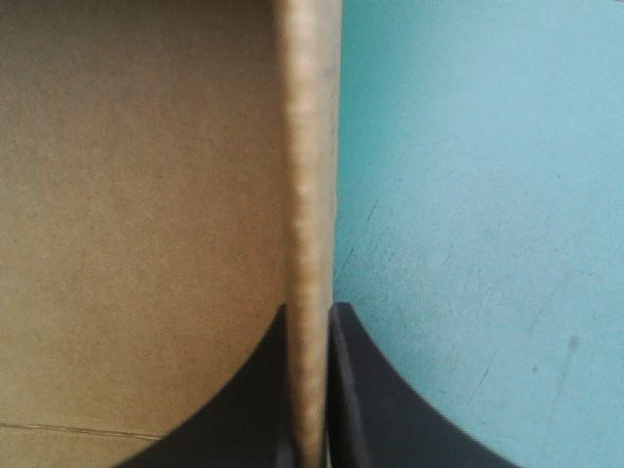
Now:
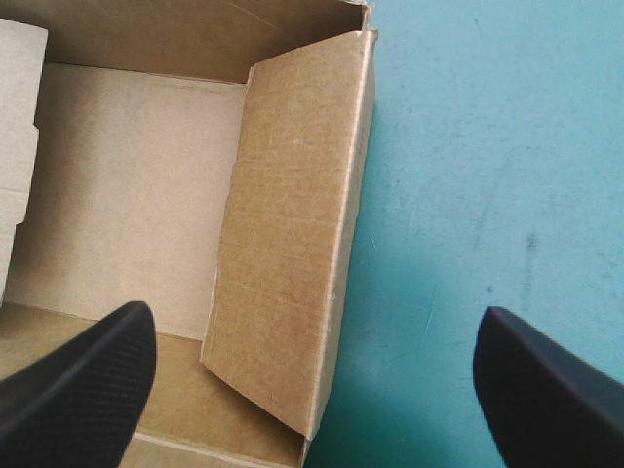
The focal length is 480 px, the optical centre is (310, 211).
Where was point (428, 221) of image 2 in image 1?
[498, 304]
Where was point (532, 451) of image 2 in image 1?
on the gripper
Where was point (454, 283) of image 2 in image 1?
[510, 354]
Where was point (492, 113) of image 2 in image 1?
[560, 241]
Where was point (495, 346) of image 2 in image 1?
on the gripper
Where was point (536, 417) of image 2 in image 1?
on the gripper
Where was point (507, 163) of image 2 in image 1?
[566, 278]
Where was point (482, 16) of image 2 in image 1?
[563, 175]
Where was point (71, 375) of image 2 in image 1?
on the gripper
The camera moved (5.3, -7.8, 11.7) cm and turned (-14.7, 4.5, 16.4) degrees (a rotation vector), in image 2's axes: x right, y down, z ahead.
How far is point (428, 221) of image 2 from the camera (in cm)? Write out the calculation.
Same point in image 1: (498, 304)
Lens distortion: small
Without the rotation = (498, 304) rotated by (14.7, -4.5, -16.4) degrees = (456, 131)
Shift in y = 131 - 221 = -90 px
Pixels from centre = 131 - 211 = -80 px
Depth = (focal length * move down - pixels from centre * move ahead) / shift = (480 * (-7.8) - (-80) * 11.7) / (-90) = (-3744 - (-936)) / (-90) = -2808 / (-90) = 31.2 cm
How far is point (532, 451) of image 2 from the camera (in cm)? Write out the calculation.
Same point in image 1: it moves with the camera, so can't triangulate
Depth by eye ~ 9.4 cm
